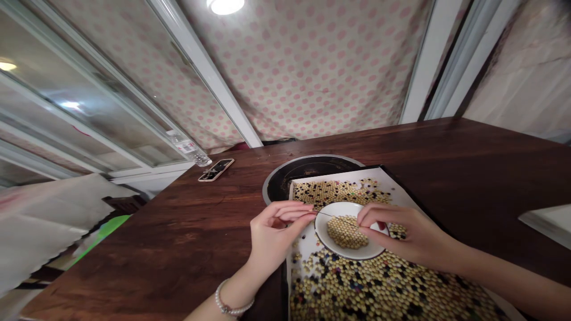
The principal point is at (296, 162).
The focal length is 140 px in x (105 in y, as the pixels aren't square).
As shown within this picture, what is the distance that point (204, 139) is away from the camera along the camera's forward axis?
2.641 feet

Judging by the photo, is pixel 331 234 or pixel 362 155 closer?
pixel 331 234

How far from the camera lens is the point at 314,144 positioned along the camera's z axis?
2.011ft

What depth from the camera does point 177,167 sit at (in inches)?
40.43

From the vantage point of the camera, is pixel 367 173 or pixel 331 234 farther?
pixel 367 173

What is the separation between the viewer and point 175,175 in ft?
3.440

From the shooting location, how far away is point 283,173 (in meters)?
0.468

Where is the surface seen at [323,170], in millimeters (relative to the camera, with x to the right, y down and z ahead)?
(85, 32, 437)

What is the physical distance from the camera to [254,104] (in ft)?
2.053

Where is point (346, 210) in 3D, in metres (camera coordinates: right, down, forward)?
(0.099, 0.126, 0.274)

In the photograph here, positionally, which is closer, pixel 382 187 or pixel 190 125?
pixel 382 187

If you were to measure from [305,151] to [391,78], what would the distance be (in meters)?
0.497

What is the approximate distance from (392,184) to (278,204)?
0.281 meters

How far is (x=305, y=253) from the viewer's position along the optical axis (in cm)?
24.5

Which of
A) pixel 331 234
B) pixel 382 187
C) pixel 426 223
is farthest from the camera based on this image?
pixel 382 187

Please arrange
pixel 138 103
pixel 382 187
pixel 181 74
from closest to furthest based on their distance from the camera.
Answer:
pixel 382 187, pixel 181 74, pixel 138 103

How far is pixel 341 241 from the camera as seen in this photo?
235 millimetres

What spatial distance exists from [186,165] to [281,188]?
1.014m

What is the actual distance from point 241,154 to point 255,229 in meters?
0.586

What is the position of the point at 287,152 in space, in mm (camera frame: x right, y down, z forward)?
(-35, -58, 606)

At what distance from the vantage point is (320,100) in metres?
0.611

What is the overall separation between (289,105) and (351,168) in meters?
0.464

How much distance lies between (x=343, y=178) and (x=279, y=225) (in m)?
0.236
